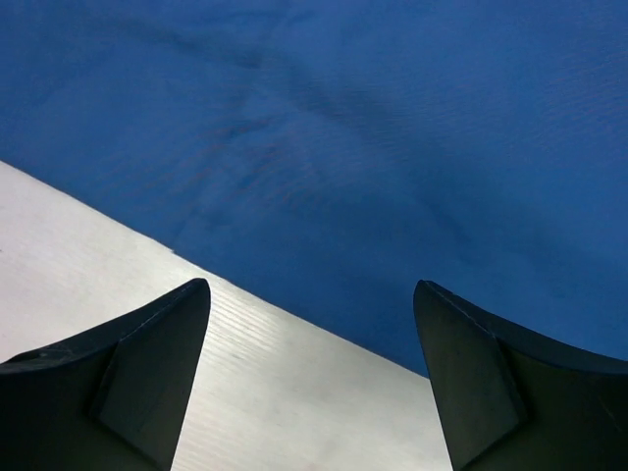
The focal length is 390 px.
Please determine whether the surface at (81,261) is closer to the camera than the surface at (68,443).
No.
Is the surface at (600,325) nearer than 600 millimeters to the camera or not?
Yes.
Range to the surface at (188,220)? Measure in millimeters.
That's 241 millimeters.
Compute the depth of the surface at (529,181) in camera coordinates. Measure in millimeters.
Roughly 250 millimeters.
How far from the camera would you say the surface at (340,412) is? Measure in millimeters.
About 251 millimeters.
